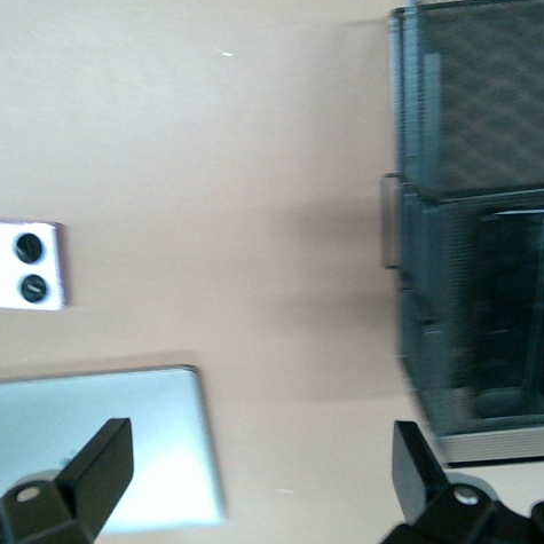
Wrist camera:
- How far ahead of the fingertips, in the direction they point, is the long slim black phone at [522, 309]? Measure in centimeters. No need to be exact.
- 14 cm.
